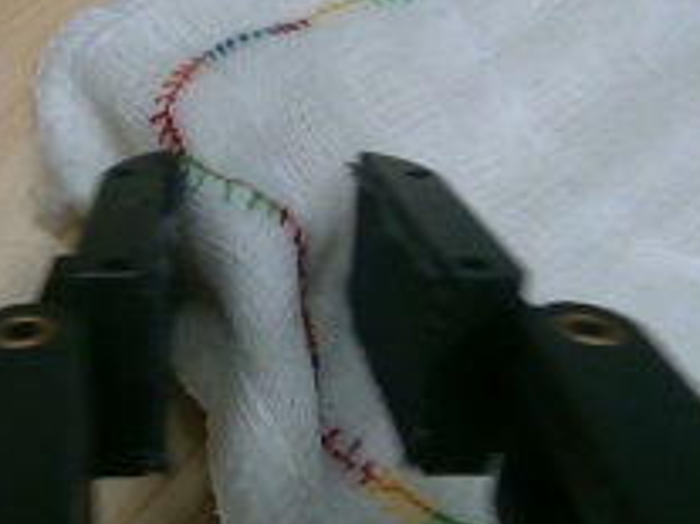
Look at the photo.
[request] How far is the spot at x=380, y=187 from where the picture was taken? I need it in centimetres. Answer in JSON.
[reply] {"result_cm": 9.5}
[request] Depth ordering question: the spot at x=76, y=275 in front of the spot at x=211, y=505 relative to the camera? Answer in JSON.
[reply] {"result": true}
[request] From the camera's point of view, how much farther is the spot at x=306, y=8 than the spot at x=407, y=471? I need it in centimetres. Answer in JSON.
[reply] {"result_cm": 2.8}
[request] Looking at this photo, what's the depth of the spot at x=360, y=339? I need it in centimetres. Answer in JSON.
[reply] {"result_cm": 9.9}
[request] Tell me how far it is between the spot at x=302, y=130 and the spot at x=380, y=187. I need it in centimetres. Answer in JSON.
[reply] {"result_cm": 2.1}
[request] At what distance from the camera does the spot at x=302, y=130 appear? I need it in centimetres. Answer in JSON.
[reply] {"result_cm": 10.9}
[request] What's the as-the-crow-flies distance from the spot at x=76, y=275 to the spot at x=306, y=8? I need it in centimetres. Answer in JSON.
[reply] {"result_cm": 7.2}
